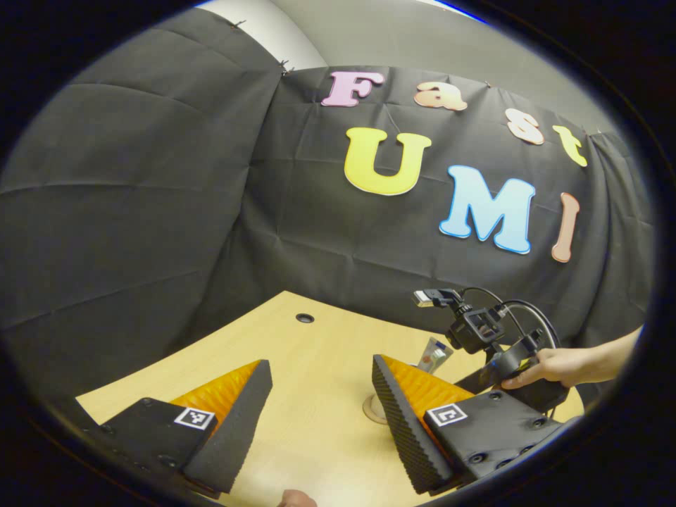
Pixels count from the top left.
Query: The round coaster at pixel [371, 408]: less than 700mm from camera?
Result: yes
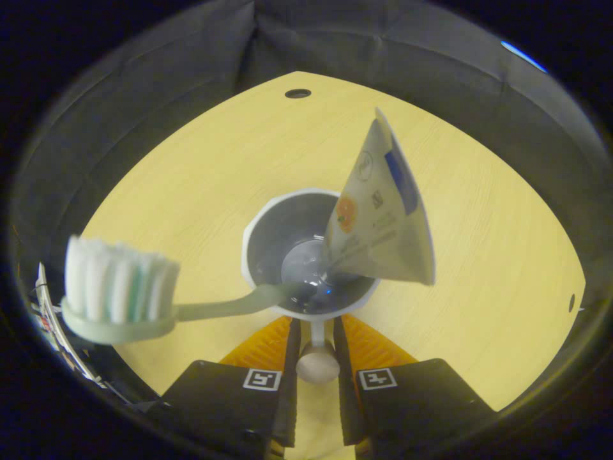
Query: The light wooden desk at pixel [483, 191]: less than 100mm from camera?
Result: no
